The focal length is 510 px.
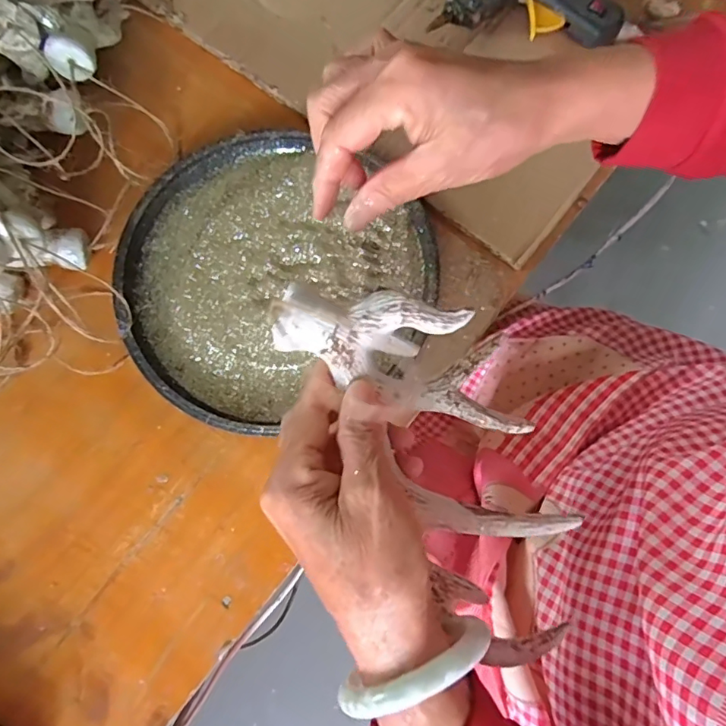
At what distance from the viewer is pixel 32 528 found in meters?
0.355

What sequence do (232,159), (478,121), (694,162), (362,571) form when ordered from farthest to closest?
(232,159)
(694,162)
(478,121)
(362,571)

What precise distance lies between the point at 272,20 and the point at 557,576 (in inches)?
19.31

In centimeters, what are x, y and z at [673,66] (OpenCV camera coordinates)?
(14.3, -13.6, 23.6)

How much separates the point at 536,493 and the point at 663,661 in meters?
0.188

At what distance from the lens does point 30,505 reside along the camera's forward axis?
0.357m

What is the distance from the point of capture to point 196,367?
37.4cm

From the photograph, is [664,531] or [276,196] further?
[276,196]

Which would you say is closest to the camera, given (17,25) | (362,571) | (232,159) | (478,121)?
(362,571)

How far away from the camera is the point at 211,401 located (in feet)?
1.214

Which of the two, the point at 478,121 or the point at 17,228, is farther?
the point at 17,228

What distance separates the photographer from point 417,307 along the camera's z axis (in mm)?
252

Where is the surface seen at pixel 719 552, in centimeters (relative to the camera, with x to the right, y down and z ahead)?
(16.1, 8.6, 23.3)

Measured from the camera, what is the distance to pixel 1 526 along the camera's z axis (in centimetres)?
35.6

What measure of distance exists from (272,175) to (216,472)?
232 millimetres

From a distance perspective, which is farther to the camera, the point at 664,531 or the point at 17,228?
the point at 17,228

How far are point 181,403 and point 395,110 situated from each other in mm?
232

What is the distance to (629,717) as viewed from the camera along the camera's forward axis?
260mm

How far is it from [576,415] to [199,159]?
14.15 inches

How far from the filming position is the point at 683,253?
112.3 cm

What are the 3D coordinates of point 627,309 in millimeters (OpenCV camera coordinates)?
(642, -130, 1249)

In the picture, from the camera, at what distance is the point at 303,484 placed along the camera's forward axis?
0.220 m
